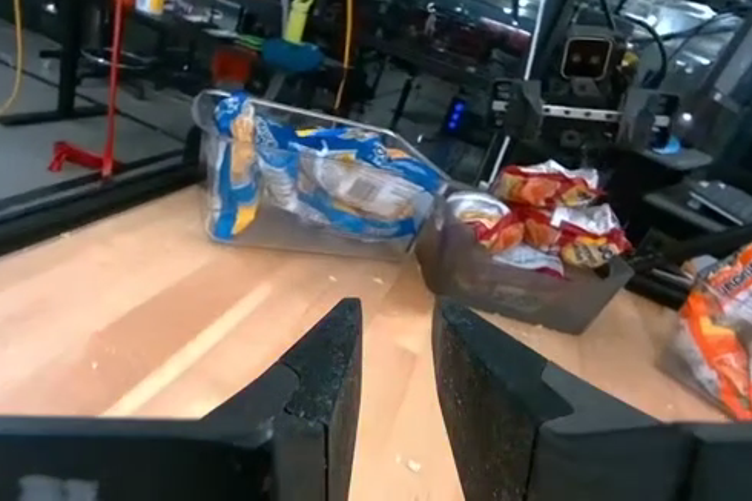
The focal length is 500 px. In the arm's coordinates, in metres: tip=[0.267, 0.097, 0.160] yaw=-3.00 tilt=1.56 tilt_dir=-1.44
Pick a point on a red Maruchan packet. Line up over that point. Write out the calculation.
Red Maruchan packet: at (547, 185)
Spot straight below the gripper: below the picture
Error right in the picture ≈ 0.196 m
Error up in the picture ≈ 0.368 m
Picture right, in the arm's axes = (cos(yaw), sin(yaw)) = (cos(-3.00), sin(-3.00)) = (-0.990, -0.141)
Picture up, in the arm's axes = (-sin(yaw), cos(yaw)) = (0.141, -0.990)
Move = error right · picture right + error up · picture up = 0.196 · (-0.990, -0.141) + 0.368 · (0.141, -0.990) = (-0.142, -0.392) m
Target = tip + move = (0.267, 0.097) + (-0.142, -0.392) = (0.125, -0.295) m
Length of the move = √((-0.142)² + (-0.392)²) = 0.417 m
Lined up before the move (within 0.02 m)? 0.417 ≥ 0.02, so no
